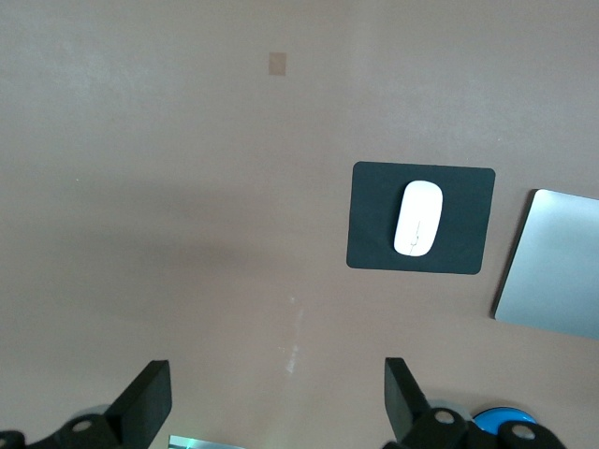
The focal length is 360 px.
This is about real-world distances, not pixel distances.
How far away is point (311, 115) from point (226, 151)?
0.135m

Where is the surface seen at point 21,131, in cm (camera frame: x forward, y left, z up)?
(54.0, 42.2, 14.6)

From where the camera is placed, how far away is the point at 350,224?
0.553 meters

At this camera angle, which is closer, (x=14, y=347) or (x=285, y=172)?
(x=285, y=172)

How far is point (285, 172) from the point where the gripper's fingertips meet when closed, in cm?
40.2

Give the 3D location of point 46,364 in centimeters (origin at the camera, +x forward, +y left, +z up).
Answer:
(62.8, 44.7, -23.7)

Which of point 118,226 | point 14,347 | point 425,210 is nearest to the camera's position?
point 425,210

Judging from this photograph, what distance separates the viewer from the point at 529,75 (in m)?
0.498

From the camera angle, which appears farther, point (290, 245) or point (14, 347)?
point (14, 347)

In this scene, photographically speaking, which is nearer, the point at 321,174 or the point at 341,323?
the point at 321,174

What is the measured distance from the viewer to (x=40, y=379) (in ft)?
2.082

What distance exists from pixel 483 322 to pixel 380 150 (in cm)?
32.4

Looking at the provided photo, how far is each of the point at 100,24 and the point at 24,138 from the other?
8.13 inches

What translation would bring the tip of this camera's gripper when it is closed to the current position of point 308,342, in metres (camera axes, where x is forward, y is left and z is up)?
(0.436, -0.020, -0.127)

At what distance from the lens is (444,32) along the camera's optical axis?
0.489 metres

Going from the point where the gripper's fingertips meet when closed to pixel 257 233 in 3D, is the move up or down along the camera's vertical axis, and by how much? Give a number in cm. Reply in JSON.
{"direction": "up", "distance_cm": 5.5}

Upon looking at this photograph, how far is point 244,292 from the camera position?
1.916ft

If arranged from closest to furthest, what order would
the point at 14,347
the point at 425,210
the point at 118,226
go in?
the point at 425,210
the point at 118,226
the point at 14,347

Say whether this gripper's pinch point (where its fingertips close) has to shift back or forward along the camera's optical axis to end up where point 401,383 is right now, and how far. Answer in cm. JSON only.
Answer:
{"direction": "back", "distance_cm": 3.8}

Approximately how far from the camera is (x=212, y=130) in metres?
0.529

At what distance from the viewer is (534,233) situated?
1.771 ft

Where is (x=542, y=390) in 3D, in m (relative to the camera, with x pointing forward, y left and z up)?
(0.604, -0.404, -0.273)

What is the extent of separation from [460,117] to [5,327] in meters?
0.809

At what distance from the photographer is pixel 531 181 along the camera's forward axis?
52.9 centimetres

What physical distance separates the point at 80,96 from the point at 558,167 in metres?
0.706

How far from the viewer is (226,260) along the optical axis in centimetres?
57.3

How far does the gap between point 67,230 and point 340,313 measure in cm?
45.5
